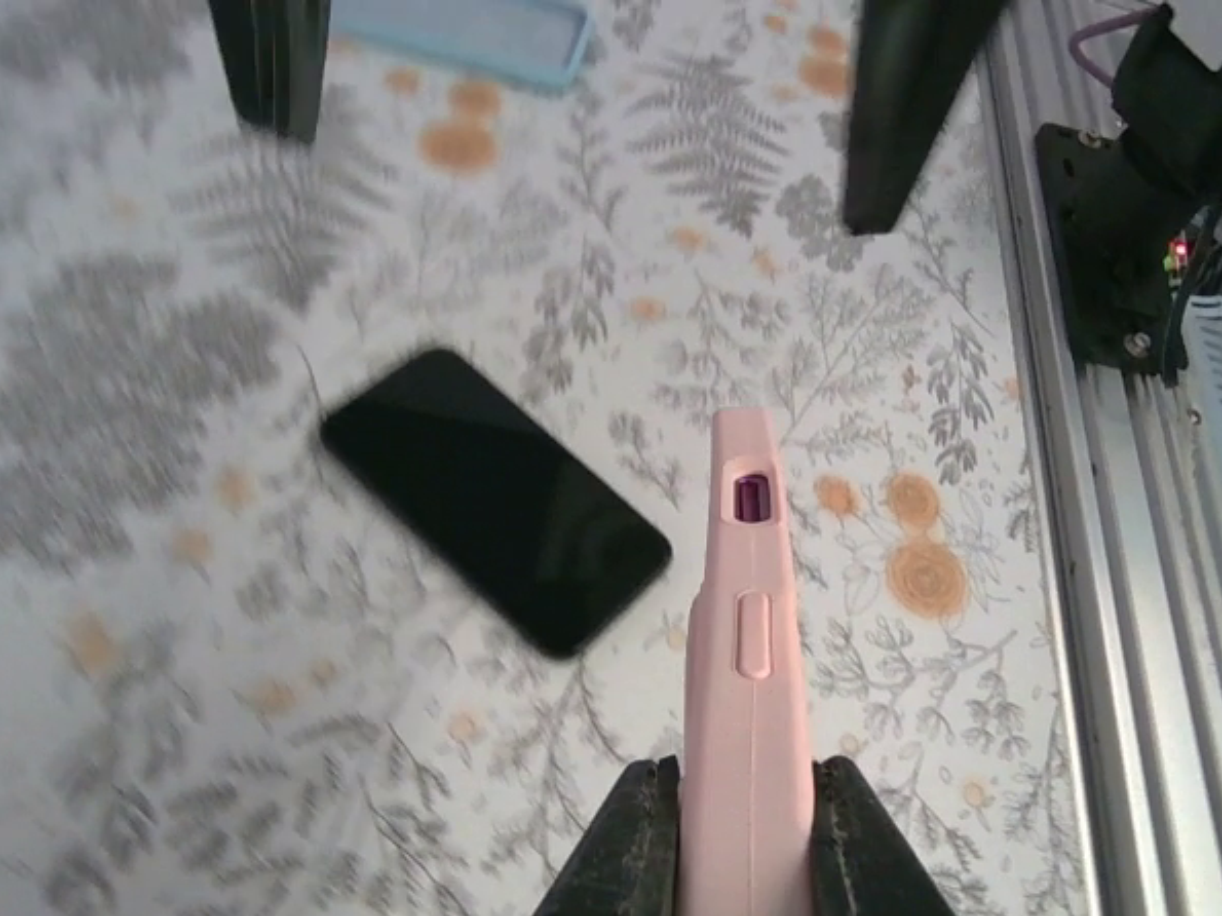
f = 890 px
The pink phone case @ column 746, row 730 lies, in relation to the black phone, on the right side of it in the image.
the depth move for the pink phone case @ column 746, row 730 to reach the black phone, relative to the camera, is farther
